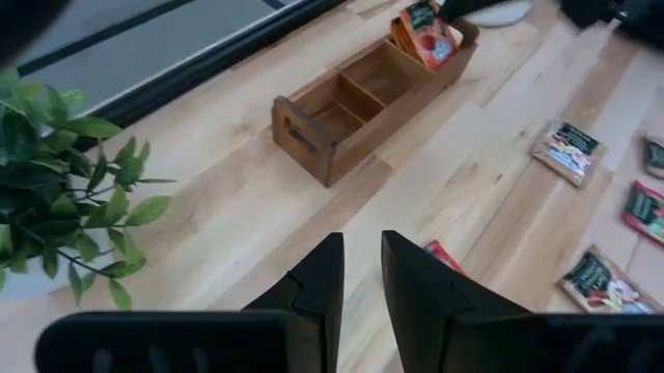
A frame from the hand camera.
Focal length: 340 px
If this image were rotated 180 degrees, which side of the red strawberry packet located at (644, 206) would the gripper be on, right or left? Right.
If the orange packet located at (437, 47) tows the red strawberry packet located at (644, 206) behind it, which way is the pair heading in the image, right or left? Left.
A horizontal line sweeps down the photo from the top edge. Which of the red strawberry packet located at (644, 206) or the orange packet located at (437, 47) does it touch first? The orange packet.
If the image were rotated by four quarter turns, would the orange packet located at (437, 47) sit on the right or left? Right.
